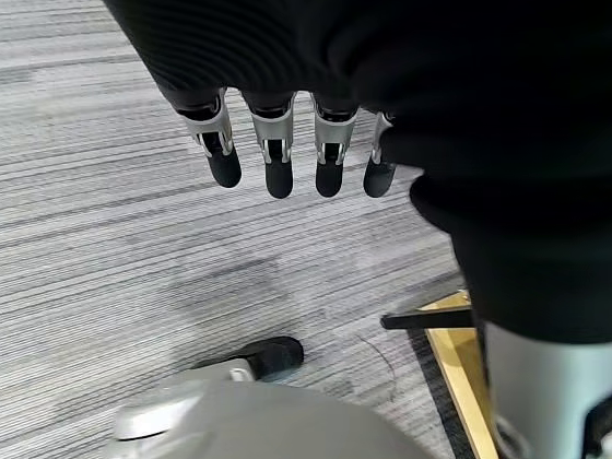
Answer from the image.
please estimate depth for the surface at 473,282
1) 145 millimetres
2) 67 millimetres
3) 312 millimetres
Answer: 2)
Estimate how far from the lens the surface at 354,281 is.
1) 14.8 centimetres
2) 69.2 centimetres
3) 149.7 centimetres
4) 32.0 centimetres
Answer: 2)
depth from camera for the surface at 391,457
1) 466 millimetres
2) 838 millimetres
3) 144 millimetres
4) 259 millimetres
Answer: 3)
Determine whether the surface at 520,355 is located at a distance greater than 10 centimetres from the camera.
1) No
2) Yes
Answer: 1)
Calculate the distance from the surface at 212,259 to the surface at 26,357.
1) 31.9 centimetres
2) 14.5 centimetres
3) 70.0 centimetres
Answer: 1)
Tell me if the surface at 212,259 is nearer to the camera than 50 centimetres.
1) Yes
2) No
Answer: 2)
